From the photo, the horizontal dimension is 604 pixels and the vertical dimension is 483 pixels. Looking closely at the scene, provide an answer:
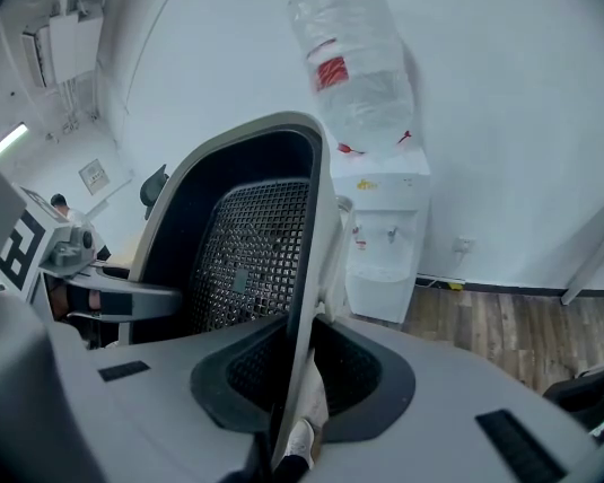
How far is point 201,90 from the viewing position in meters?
0.671

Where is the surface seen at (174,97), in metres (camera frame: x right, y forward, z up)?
(-0.877, 0.772, 0.959)

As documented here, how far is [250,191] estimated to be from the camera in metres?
0.179

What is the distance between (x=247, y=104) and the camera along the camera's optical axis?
64.2 cm

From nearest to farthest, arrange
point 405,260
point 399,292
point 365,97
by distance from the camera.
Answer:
point 365,97 → point 405,260 → point 399,292

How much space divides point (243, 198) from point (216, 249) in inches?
2.51

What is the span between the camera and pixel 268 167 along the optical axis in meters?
0.159

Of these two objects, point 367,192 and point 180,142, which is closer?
point 367,192

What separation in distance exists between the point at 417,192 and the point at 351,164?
0.603 ft

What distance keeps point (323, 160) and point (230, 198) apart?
0.126 metres

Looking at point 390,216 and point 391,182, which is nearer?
point 391,182

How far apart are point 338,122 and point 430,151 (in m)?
0.373

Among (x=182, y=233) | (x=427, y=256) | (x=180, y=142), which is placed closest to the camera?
(x=182, y=233)

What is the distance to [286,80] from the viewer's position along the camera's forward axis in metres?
0.505

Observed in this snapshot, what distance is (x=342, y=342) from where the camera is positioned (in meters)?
0.078

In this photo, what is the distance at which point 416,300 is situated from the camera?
85.2 cm

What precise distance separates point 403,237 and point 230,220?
0.467 meters

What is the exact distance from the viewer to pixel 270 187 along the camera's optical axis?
0.171 meters

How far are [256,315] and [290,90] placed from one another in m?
0.759

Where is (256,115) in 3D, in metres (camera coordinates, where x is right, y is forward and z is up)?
(-0.215, 0.668, 0.584)

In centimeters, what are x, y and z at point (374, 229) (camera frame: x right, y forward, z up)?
(22.0, 49.3, 3.5)

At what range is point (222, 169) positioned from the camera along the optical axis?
163 millimetres

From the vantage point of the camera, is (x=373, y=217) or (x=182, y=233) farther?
(x=373, y=217)
